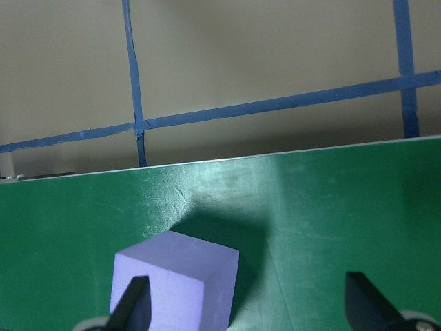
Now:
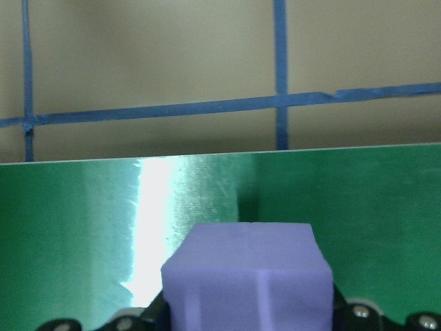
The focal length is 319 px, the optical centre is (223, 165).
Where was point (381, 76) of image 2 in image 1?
out of view
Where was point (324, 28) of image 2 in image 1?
out of view
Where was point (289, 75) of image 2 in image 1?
out of view
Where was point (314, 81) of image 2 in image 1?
out of view
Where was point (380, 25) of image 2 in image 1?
out of view
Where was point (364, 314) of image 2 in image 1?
on the gripper
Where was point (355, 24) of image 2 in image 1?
out of view
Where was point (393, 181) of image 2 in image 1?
out of view
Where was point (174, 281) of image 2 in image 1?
moved
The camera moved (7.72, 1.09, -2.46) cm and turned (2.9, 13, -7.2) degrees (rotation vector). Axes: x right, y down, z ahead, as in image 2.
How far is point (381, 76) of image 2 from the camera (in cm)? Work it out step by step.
Match in image 1: out of view, so can't triangulate
Depth: about 26.7 cm
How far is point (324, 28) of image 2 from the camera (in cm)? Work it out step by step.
Match in image 1: out of view, so can't triangulate
Depth: about 27.4 cm
